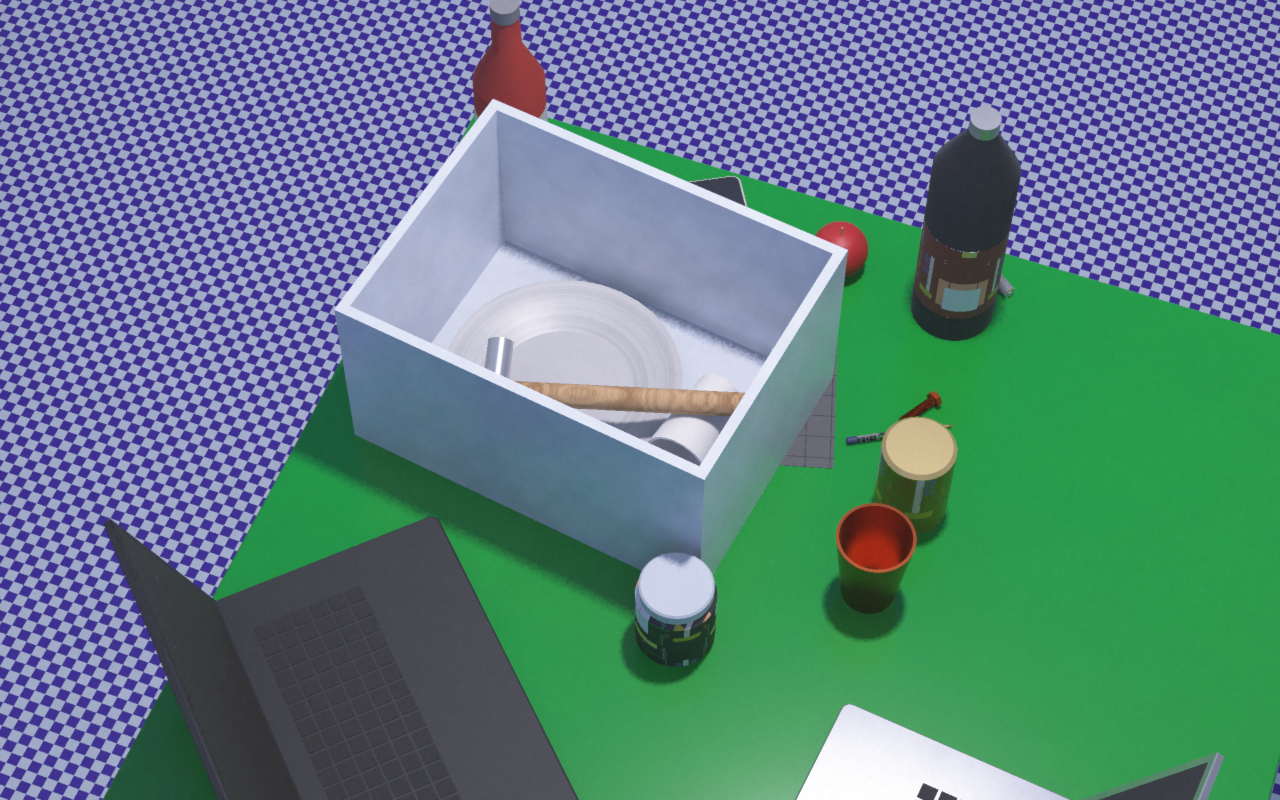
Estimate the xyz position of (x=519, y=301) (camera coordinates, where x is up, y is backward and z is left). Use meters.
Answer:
(0.104, -2.680, 0.127)

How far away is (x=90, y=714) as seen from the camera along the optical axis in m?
3.40

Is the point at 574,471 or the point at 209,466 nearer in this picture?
the point at 574,471

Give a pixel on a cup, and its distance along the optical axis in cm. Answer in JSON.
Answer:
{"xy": [873, 555], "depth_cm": 250.7}

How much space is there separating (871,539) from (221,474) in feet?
4.56

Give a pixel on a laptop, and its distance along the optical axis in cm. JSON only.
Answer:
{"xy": [347, 678], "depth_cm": 244.2}

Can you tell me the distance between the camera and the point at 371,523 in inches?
100.53

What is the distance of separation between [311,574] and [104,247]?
57.82 inches

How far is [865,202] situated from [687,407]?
141.6cm

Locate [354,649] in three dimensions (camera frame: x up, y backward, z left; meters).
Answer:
(-0.242, -2.459, 0.276)

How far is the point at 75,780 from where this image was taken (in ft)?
10.97

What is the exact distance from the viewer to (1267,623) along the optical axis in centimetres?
249.3

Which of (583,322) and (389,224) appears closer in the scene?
(583,322)

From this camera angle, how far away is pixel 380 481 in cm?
258.1

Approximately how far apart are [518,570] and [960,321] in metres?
0.54

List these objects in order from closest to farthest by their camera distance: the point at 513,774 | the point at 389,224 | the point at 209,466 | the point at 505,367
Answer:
the point at 513,774, the point at 505,367, the point at 209,466, the point at 389,224

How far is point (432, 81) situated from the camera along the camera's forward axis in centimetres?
401.8

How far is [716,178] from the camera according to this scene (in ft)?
9.15

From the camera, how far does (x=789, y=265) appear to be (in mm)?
2519
